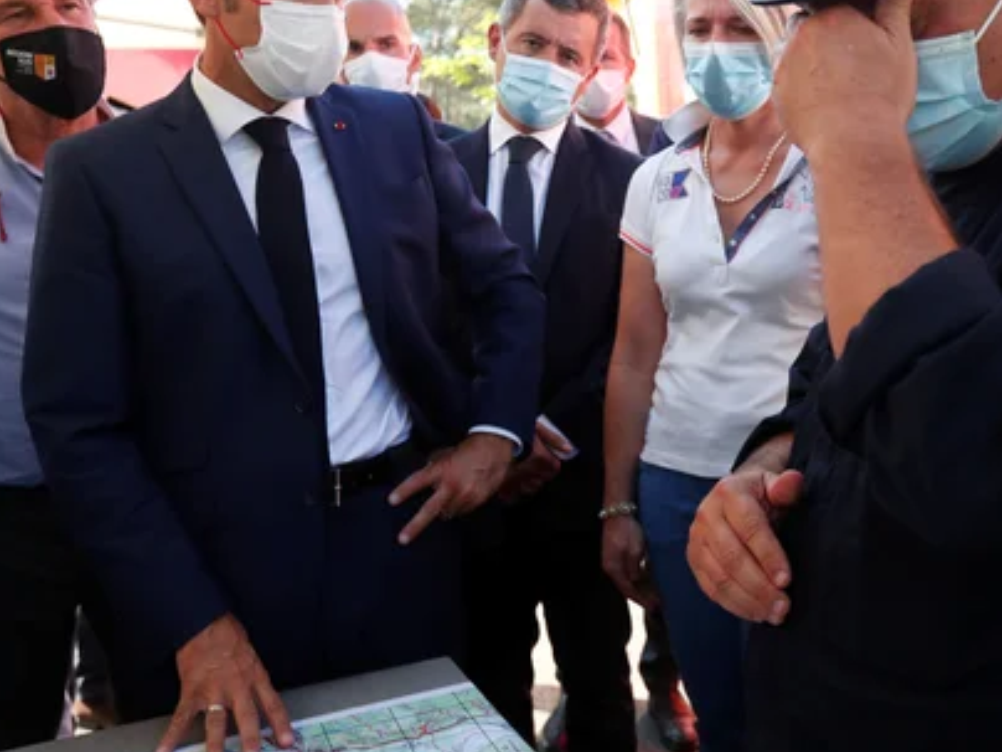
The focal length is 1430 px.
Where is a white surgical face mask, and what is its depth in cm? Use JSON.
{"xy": [293, 48], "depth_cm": 147.6}
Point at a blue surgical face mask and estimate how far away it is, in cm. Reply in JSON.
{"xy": [963, 98], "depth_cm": 98.8}
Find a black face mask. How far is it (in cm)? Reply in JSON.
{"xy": [55, 68], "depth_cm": 175.7}
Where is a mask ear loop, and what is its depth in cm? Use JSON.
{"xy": [995, 16], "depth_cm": 97.7}
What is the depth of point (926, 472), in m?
0.855
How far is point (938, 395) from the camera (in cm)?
84.9
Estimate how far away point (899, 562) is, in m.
0.948
